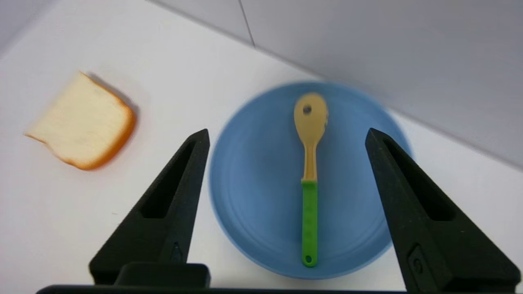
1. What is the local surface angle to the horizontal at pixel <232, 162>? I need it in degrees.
Approximately 20 degrees.
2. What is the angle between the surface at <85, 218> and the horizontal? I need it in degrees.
Approximately 0 degrees.
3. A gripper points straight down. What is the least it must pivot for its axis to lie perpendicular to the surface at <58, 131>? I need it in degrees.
Approximately 1 degree.
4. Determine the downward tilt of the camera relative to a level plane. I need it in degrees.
Approximately 65 degrees.
